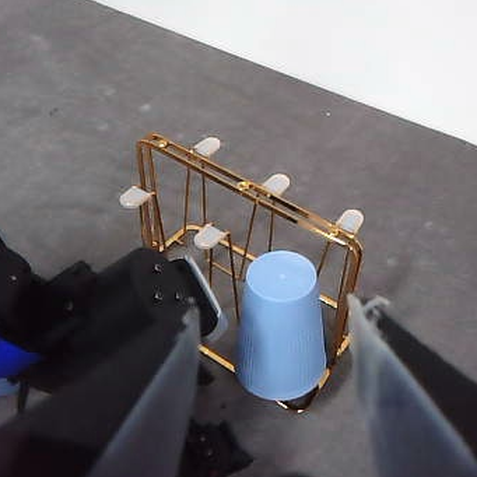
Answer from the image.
Where do I need to move, side to side and up and down, to be pointing at the pale blue ribbed cup @ [280, 362]? Reply in plain English. Answer: Move the gripper 0.4 cm to the left and 24.0 cm down.
fingertips to the pale blue ribbed cup @ [280, 362], forward component along the tool axis only? Reply in plain English. Answer: Roughly 31.1 cm ahead of the tips.
